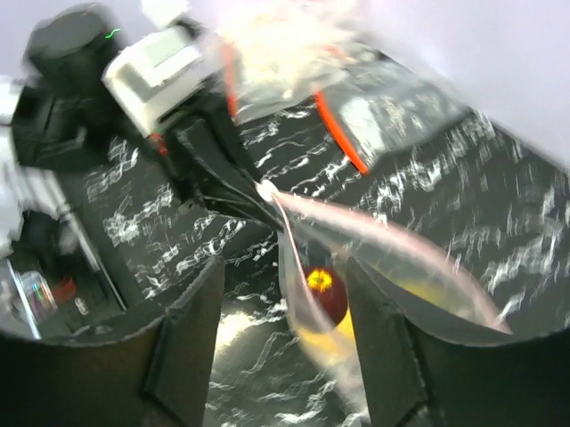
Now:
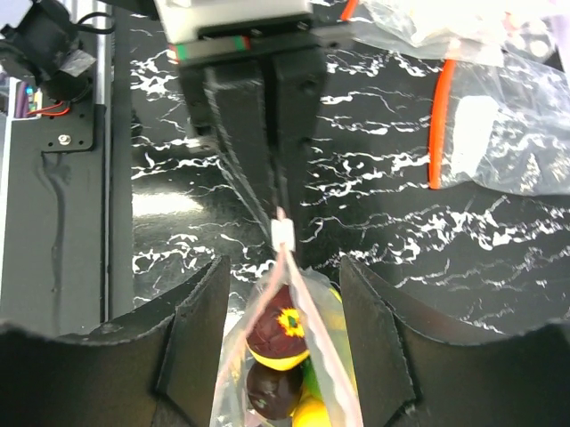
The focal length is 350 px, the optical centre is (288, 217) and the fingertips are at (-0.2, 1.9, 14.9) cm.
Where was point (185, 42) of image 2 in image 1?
[154, 129]
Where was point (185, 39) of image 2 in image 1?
[153, 128]
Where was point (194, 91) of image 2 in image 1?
[172, 149]
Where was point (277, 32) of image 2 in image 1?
[193, 100]
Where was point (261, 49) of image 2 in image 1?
[191, 108]
